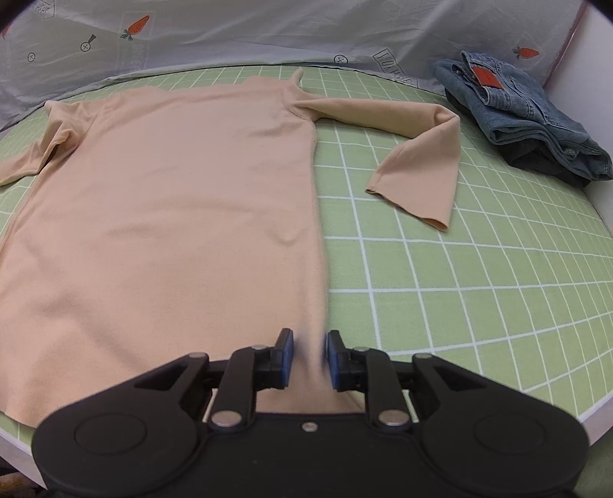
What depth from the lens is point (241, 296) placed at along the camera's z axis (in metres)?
0.182

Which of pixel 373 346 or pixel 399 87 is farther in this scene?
pixel 399 87

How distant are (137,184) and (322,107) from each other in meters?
0.226

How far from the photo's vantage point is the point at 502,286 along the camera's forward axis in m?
0.214

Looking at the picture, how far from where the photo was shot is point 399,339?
18.0cm

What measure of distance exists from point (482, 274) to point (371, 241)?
10.6 centimetres

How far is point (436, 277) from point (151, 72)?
647mm

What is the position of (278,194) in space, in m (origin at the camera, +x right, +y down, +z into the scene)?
(-0.030, -0.061, 0.238)

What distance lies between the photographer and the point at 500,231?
0.256 m

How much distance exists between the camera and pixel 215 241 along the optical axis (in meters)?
0.203

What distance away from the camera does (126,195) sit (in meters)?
0.222

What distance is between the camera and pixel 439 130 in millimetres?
282

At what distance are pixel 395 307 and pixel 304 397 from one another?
9.3 centimetres

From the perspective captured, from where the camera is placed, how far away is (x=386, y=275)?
20.8 centimetres

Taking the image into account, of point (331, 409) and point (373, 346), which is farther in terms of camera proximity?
point (373, 346)

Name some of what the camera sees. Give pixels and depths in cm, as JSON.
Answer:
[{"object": "grey patterned cover", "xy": [229, 30], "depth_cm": 42.1}, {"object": "sheet", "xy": [478, 268], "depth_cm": 22.3}]

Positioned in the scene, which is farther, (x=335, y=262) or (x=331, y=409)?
(x=335, y=262)

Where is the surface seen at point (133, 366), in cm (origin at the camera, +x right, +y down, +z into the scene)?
(-10.7, 6.0, 13.9)
